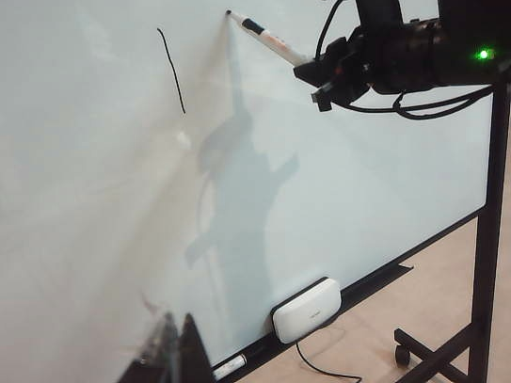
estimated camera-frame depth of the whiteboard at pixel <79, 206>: 49.4 centimeters
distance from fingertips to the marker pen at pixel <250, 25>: 44.5 centimeters
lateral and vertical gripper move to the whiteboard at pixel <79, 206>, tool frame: 15.4 centimeters to the left, then 20.9 centimeters down
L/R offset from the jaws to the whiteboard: 15.4 centimeters to the left
